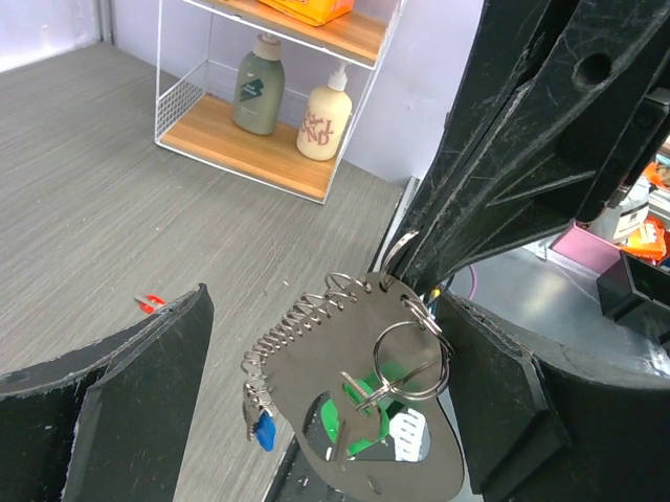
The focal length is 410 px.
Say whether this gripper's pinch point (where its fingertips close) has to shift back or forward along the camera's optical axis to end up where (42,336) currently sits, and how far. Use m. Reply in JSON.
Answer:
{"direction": "forward", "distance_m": 0.279}

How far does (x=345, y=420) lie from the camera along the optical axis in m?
0.143

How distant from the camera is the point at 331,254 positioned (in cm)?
63.9

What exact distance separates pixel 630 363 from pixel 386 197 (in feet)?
1.653

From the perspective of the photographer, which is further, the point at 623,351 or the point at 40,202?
the point at 623,351

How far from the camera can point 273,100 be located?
2.392ft

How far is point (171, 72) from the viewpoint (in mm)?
838

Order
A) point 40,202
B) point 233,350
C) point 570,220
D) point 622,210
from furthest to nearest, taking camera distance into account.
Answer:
point 622,210, point 40,202, point 233,350, point 570,220

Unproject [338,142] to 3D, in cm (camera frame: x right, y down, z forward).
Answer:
(0.5, -20.5, 76.1)

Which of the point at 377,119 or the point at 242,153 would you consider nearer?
the point at 242,153

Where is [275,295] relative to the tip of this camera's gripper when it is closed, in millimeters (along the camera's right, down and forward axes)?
(-78, 39, 407)

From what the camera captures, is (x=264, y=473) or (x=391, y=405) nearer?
(x=391, y=405)

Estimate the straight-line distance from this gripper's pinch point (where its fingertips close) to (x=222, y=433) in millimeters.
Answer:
337

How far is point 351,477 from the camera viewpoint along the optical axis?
14.8 centimetres

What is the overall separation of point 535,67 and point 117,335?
139 mm

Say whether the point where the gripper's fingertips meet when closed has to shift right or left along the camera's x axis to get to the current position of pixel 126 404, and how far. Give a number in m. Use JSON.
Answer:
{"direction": "left", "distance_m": 0.041}

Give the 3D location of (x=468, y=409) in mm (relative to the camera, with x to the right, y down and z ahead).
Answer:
(38, 45, 118)

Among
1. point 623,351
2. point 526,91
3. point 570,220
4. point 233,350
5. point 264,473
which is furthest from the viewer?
point 623,351

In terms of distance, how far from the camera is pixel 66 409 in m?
0.066

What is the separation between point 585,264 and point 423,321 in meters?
0.847

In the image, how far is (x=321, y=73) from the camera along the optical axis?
29.73 inches

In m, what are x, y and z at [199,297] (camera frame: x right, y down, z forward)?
(-0.046, 0.015, 0.137)

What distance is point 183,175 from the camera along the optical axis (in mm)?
657

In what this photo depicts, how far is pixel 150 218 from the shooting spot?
57.9 centimetres

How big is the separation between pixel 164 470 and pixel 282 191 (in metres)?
0.621

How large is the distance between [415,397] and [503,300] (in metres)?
0.625

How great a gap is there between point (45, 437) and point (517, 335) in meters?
0.095
